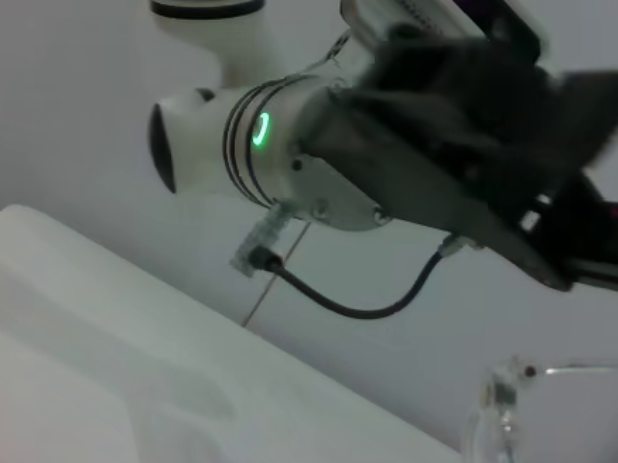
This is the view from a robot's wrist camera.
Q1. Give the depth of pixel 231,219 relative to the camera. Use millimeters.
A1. I'd say 765 millimeters.

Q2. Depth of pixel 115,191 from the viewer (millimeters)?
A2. Around 758 millimeters.

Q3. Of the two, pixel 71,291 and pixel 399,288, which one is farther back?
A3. That's pixel 399,288.

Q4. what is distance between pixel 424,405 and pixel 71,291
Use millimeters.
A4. Around 364 millimeters.

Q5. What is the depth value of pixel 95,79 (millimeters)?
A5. Maybe 734 millimeters.

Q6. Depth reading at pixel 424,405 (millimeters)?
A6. Looks like 819 millimeters.

